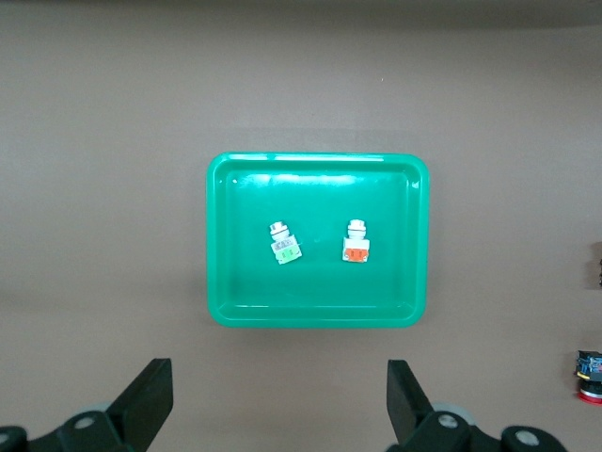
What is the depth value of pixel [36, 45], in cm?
54.4 centimetres
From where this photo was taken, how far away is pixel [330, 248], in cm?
57.4 centimetres
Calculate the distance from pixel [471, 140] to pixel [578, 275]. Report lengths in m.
0.280 metres
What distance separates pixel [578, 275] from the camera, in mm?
584 millimetres
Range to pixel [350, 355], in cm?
58.5 centimetres
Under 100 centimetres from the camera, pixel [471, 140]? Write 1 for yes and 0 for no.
1
